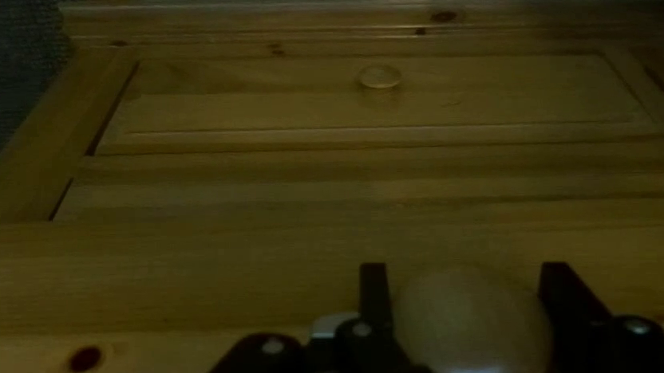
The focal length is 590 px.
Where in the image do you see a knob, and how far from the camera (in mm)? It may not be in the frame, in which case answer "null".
(379, 75), 608mm

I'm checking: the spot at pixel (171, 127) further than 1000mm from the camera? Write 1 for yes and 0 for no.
0

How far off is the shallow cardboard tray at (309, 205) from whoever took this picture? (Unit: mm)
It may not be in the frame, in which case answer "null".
null

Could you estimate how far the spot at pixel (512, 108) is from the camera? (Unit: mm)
approximately 568mm

